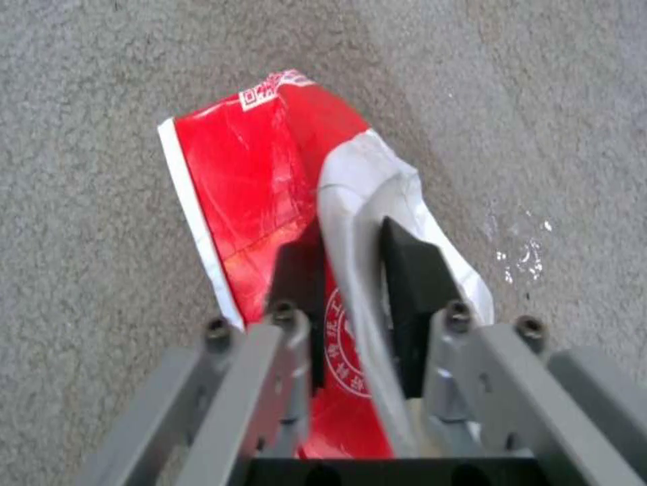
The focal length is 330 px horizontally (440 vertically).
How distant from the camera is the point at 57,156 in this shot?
13.1 cm

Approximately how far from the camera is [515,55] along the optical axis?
0.581ft

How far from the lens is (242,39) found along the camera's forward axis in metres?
0.147

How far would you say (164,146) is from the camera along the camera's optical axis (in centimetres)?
13.8

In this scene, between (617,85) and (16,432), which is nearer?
(16,432)

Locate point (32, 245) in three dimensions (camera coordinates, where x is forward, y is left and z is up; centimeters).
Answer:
(13.0, 11.8, -0.1)

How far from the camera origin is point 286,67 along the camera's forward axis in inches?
5.95

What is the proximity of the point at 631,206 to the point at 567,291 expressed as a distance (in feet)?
0.194

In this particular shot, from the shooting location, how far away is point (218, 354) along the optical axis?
81 millimetres

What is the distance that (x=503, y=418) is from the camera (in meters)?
0.068

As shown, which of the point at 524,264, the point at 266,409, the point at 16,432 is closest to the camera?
the point at 266,409

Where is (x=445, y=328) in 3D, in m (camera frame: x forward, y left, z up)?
(0.083, -0.030, -0.016)

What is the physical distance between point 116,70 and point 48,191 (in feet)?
0.151

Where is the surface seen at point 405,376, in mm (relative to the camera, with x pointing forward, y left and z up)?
(97, -24, -30)

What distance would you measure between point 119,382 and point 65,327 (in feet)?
0.089

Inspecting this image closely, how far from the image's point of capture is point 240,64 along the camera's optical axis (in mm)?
147

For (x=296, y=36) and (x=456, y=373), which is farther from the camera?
(x=296, y=36)

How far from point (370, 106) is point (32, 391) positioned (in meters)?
0.170

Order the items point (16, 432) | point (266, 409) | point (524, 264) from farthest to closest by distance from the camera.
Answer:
point (524, 264)
point (16, 432)
point (266, 409)

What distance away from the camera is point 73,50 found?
0.434 feet

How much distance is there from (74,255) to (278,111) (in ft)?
0.311

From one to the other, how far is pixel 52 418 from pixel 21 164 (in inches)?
3.04
